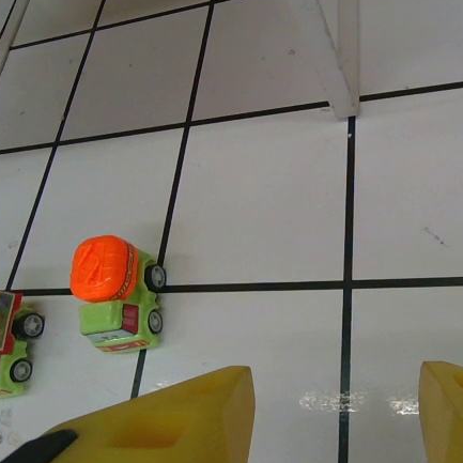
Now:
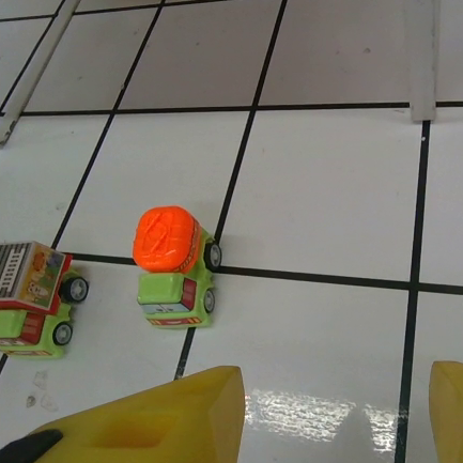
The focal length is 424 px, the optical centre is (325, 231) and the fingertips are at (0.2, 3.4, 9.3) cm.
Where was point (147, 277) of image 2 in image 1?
[86, 308]
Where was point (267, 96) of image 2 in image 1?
[200, 111]
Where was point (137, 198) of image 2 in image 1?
[85, 228]
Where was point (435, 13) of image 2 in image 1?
[324, 15]
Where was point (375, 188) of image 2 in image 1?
[306, 191]
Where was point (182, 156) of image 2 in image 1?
[123, 181]
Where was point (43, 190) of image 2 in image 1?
out of view
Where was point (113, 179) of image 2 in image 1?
[60, 211]
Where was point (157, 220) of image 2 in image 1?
[90, 252]
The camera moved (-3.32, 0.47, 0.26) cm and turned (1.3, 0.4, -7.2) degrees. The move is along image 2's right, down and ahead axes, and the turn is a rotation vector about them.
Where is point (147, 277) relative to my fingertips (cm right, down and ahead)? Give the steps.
In image 1: (86, 308)
Lens distortion: small
Without the rotation = (86, 308) rotated by (-1.3, -0.4, 7.2) degrees = (73, 287)
Disparity in x = 73 - 147 = -74 px
Pixels from centre = 73 - 325 = -252 px
Depth = (focal length · move right - pixels from centre · move ahead) / disparity = (424 · (-3.32) - (-252) · 0.26) / (-74) = (-1407.68 - (-65.52)) / (-74) = -1342.16 / (-74) = 18.1 cm
Right of the camera = (x - centre x) · depth / focal length = (147 - 325) · 18.1 / 424 = -7.6 cm
Down from the camera = (y - centre y) · depth / focal length = (277 - 231) · 18.1 / 424 = 2.0 cm
From the fingertips = (right, down, depth) - fingertips = (-7.6, 2.0, 18.1) - (0.2, 3.4, 9.3) = (-7.8, -1.4, 8.8) cm
Between the fingers? no
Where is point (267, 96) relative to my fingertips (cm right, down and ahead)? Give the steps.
In image 1: (200, 111)
Lens distortion: small
Without the rotation = (200, 111) rotated by (-1.3, -0.4, 7.2) degrees = (213, 106)
Disparity in x = 213 - 267 = -54 px
Pixels from centre = 213 - 325 = -112 px
Depth = (focal length · move right - pixels from centre · move ahead) / disparity = (424 · (-3.32) - (-112) · 0.26) / (-54) = (-1407.68 - (-29.12)) / (-54) = -1378.56 / (-54) = 25.5 cm
Right of the camera = (x - centre x) · depth / focal length = (267 - 325) · 25.5 / 424 = -3.5 cm
Down from the camera = (y - centre y) · depth / focal length = (96 - 231) · 25.5 / 424 = -8.1 cm
From the fingertips = (right, down, depth) - fingertips = (-3.5, -8.1, 25.5) - (0.2, 3.4, 9.3) = (-3.7, -11.5, 16.2) cm
Between the fingers? no
